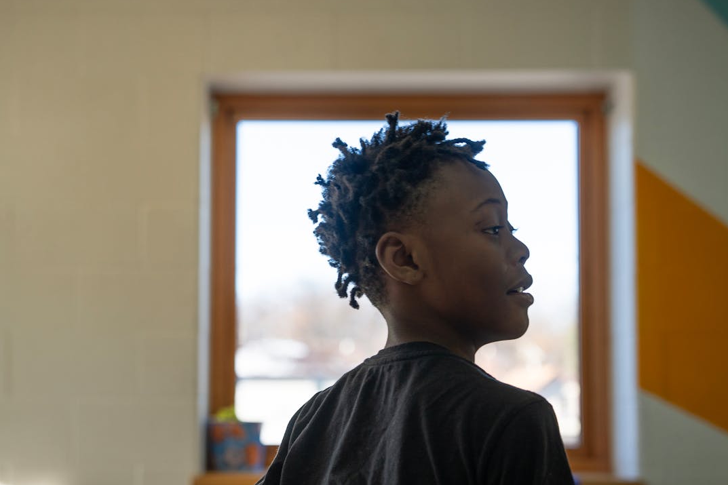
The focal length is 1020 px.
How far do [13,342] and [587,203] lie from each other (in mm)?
1705

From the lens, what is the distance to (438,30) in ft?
9.46

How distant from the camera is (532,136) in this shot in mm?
3073

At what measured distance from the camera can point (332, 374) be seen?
3002 mm

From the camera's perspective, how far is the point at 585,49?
2.88 m

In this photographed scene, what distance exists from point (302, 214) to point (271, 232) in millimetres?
110

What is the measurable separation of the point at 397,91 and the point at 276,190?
1.53ft

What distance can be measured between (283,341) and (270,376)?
109 mm

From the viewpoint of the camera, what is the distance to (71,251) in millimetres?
2803

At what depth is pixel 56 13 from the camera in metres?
2.87

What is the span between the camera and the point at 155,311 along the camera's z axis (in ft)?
9.18

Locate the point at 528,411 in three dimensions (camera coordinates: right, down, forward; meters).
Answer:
(0.13, 0.13, 0.79)

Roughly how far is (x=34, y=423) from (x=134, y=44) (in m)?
1.10

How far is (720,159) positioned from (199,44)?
4.88 feet

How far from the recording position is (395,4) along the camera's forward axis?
2893 mm

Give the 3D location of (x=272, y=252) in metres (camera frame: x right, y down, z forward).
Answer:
(-0.27, 0.03, 3.04)

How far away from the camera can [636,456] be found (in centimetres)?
278

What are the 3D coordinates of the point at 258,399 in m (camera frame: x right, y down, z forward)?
(-0.31, 0.46, 2.99)
